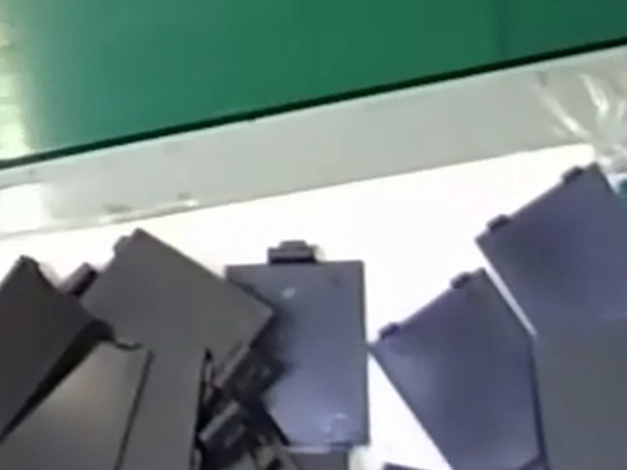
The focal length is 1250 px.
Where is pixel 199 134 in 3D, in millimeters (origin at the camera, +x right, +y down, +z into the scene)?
(-39, -34, 429)

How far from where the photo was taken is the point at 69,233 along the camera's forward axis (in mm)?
418

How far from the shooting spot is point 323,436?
1.329 ft

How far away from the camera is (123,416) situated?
38.1cm

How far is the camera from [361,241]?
412 mm

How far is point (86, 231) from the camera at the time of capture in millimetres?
418

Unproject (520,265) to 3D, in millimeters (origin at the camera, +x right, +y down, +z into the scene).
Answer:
(66, 10, 404)

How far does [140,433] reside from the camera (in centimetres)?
37.8

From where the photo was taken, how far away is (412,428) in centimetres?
40.4

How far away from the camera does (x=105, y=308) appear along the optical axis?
40.3cm

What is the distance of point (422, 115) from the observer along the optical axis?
0.423 m

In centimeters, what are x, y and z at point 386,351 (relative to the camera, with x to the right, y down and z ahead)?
(2.4, 3.8, 40.7)
